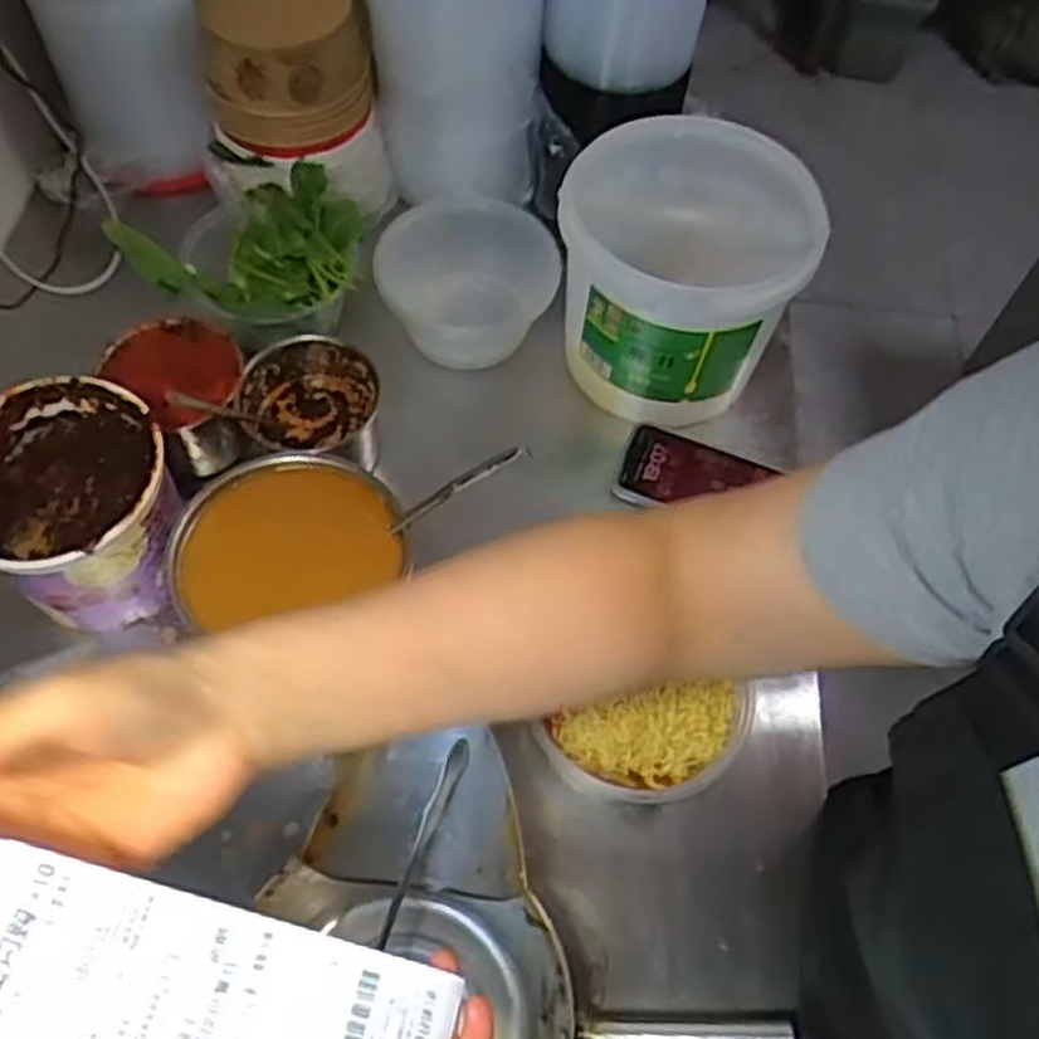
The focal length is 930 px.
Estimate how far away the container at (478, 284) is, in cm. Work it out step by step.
Opposite edges: (373, 277), (561, 277)
Real span ≈ 17.9 cm
Span in the image = 561 - 373 = 188 px
Depth = focal length · real span / span in the image = 930 · 17.9 / 188 = 88.5 cm
